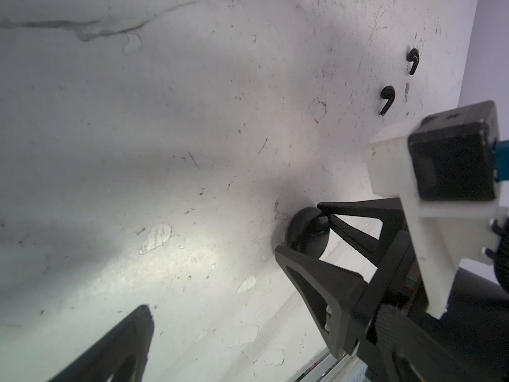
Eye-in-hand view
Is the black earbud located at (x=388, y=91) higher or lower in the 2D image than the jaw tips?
Higher.
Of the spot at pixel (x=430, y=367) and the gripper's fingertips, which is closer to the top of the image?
The gripper's fingertips.
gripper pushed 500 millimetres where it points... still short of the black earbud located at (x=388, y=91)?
No.
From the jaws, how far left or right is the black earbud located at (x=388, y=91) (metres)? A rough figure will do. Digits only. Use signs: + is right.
+0.15
